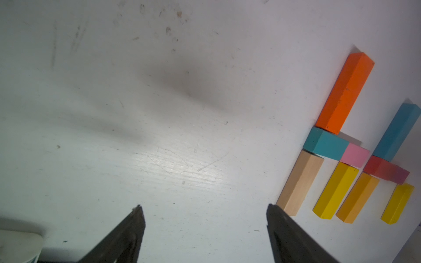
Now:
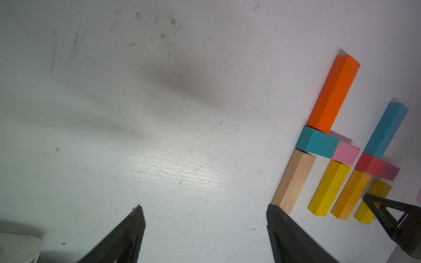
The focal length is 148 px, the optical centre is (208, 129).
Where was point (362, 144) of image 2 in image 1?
[371, 146]
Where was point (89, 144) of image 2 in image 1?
[91, 141]
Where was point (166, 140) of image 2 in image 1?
[169, 139]
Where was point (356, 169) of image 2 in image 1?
[364, 172]
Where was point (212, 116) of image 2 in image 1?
[218, 115]
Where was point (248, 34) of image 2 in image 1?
[257, 29]
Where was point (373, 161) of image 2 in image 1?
[383, 164]
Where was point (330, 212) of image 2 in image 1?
[336, 215]
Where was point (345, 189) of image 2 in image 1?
[352, 192]
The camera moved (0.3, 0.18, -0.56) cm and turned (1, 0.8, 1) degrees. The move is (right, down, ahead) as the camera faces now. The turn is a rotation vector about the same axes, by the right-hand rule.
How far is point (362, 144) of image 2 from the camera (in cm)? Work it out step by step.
Match in image 1: (371, 146)
Lens distortion: small
Without the rotation = (371, 146) rotated by (-1, -0.8, -1) degrees = (367, 146)
Shift in x = 367 - 362 = 5 px, too small to triangulate
Estimated depth: about 24.9 cm
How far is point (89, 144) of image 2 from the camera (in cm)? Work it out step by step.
Match in image 1: (91, 141)
Lens distortion: small
Without the rotation = (91, 141) rotated by (-1, -0.8, -1) degrees = (88, 146)
Shift in y = 146 - 144 = 2 px, too small to triangulate
Estimated depth: about 12.8 cm
